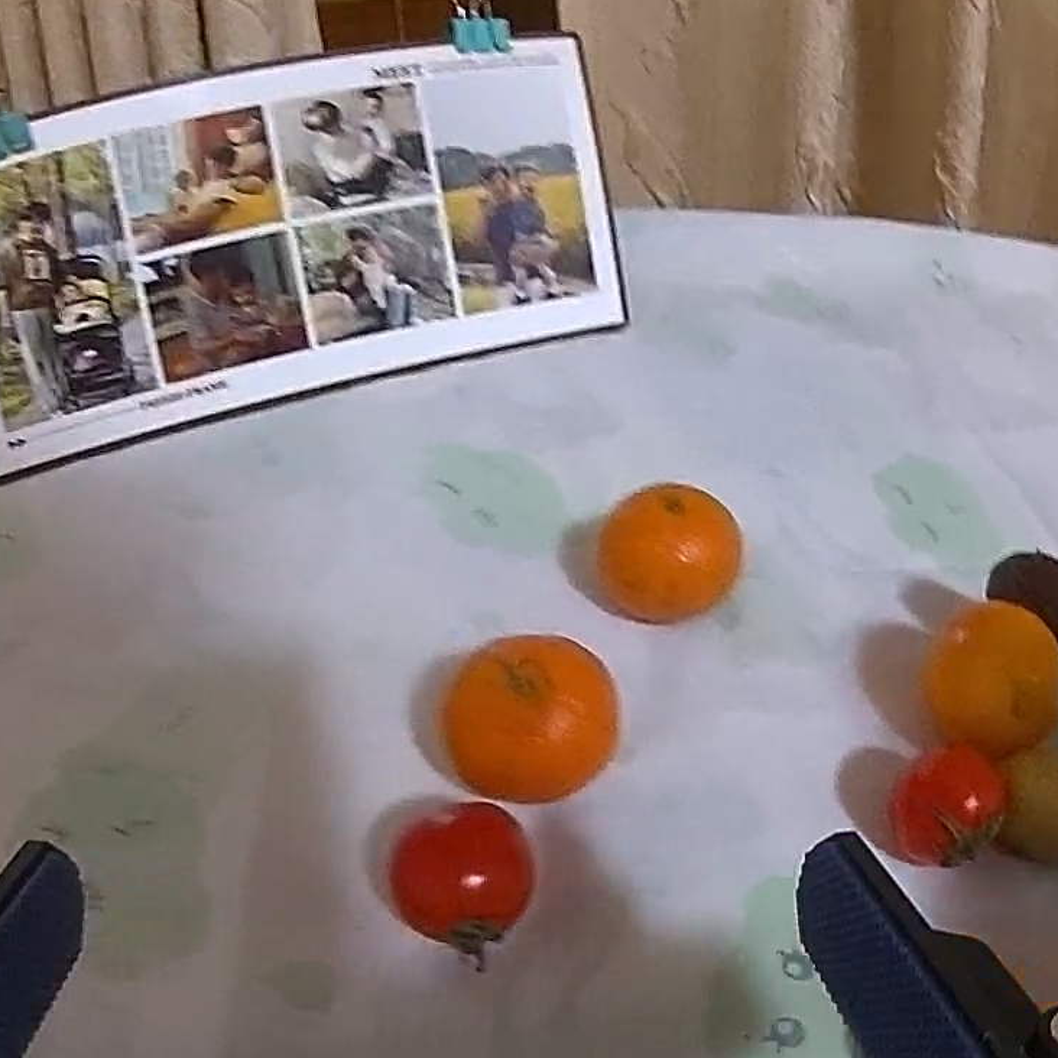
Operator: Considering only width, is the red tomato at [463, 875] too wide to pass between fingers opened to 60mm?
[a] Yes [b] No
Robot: [b]
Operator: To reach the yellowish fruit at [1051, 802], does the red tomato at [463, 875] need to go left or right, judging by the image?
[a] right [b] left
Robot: [a]
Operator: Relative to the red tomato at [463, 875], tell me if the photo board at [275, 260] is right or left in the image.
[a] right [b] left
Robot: [b]
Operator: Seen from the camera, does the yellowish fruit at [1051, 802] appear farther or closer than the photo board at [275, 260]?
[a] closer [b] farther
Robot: [a]
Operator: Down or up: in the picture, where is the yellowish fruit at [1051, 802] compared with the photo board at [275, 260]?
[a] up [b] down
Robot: [b]
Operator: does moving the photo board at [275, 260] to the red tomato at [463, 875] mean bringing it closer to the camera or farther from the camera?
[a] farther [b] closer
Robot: [b]
